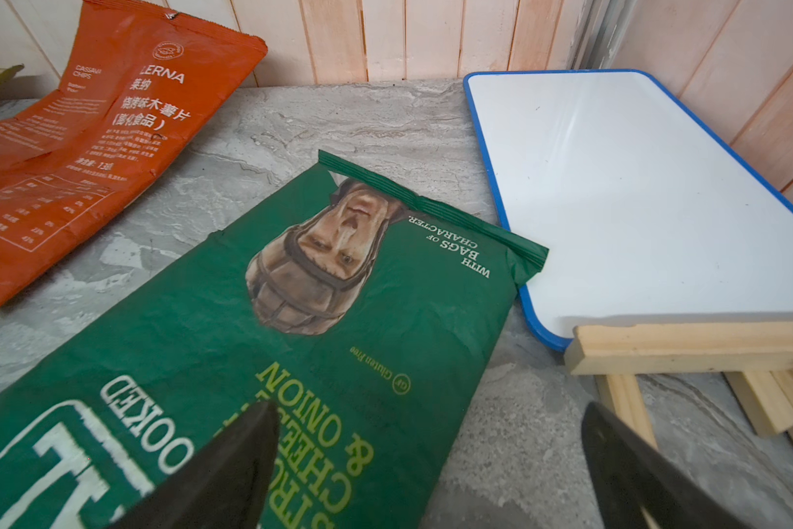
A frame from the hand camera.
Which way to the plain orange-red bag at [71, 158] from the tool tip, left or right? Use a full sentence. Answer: The plain orange-red bag lies to the gripper's left.
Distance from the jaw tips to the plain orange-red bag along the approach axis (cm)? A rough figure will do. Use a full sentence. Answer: Projected onto the approach axis, the distance from the fingertips to the plain orange-red bag comes to 20 cm.
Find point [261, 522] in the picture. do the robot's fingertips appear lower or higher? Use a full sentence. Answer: The robot's fingertips are higher in the picture.
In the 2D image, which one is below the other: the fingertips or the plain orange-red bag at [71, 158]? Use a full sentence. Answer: In the 2D image, the fingertips are below the plain orange-red bag at [71, 158].
